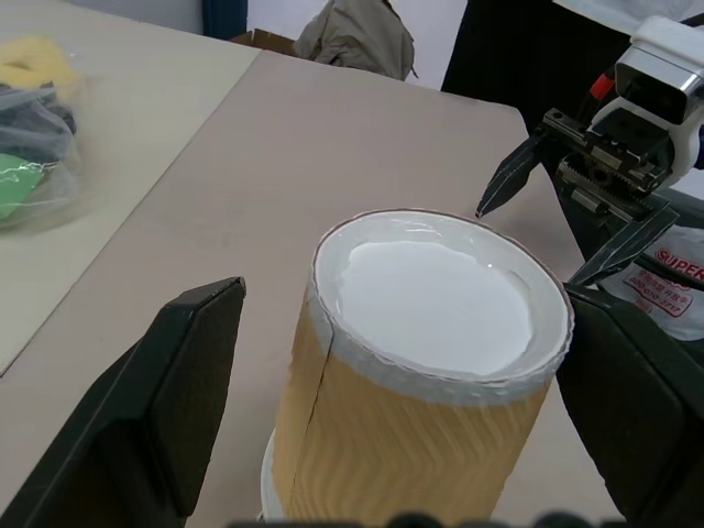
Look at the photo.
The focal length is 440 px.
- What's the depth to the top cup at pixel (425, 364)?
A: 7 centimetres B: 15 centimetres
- A
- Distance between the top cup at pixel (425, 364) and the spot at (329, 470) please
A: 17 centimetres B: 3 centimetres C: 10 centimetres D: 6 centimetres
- B
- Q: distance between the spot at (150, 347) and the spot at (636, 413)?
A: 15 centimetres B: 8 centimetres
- B
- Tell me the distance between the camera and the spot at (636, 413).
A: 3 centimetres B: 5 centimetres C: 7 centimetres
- C
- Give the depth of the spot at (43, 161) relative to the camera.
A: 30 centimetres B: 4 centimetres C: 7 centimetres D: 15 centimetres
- A
